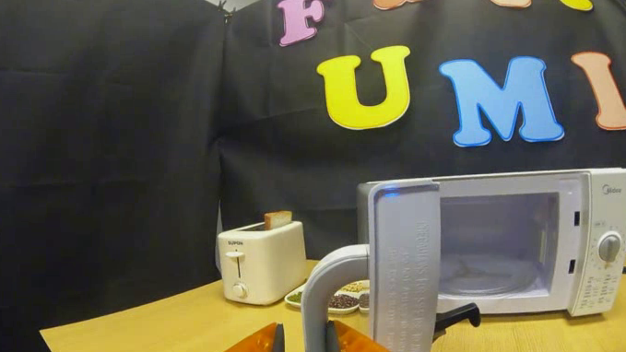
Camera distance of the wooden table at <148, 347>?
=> Roughly 30.9 cm.
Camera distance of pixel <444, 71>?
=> Roughly 77.1 cm.
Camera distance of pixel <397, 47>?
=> Roughly 84.9 cm.
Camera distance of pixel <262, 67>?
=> Roughly 109.0 cm.
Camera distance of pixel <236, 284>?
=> Roughly 52.7 cm.
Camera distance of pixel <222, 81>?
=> Roughly 116.1 cm.
